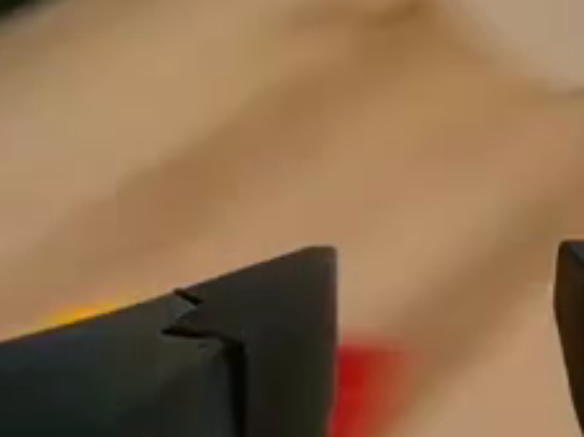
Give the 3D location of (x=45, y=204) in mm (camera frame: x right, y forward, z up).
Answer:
(-86, 302, 6)

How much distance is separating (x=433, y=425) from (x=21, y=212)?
15.7 centimetres

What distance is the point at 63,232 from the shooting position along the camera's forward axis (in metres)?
0.30

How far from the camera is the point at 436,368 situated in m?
0.27

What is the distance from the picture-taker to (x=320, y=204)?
0.30m

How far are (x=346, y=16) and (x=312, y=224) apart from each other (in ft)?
0.34

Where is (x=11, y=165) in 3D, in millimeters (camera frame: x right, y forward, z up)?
(-100, 310, 20)

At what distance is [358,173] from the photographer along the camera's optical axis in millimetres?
309

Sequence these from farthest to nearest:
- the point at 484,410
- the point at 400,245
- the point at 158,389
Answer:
the point at 400,245 > the point at 484,410 > the point at 158,389

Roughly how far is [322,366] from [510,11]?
0.824 feet

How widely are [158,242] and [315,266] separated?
0.660 ft

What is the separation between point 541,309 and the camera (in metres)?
0.28

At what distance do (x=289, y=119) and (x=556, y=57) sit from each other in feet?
0.35

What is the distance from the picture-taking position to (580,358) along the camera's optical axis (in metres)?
0.10

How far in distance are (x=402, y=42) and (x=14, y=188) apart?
161mm

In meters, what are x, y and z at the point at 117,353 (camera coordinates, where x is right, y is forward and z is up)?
(-0.013, 0.066, -0.010)

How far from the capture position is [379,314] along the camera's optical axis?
282 millimetres

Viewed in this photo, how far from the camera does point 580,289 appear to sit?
93 mm

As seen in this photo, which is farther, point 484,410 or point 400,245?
point 400,245

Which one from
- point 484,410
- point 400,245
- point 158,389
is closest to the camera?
point 158,389

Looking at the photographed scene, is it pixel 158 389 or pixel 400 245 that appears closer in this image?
pixel 158 389

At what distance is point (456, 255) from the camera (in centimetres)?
29.3

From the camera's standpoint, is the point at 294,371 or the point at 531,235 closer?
the point at 294,371
